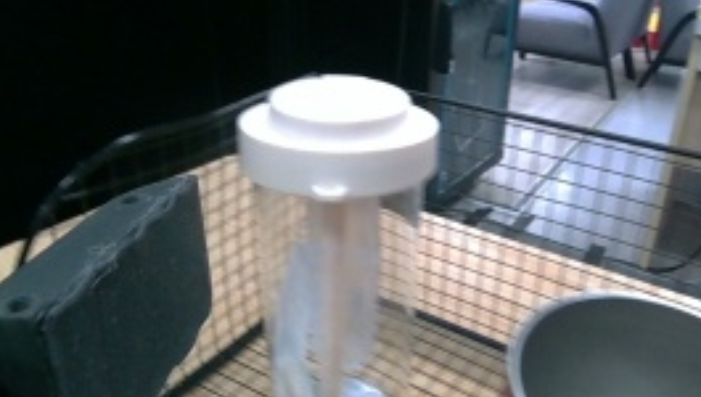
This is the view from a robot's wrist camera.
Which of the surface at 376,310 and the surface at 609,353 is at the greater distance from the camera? the surface at 376,310
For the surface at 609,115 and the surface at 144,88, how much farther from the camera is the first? about 144 cm
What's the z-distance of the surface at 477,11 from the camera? about 167 cm
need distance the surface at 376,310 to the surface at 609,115 about 285 cm
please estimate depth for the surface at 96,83 about 122 cm
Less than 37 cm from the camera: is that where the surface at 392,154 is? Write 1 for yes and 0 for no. 1
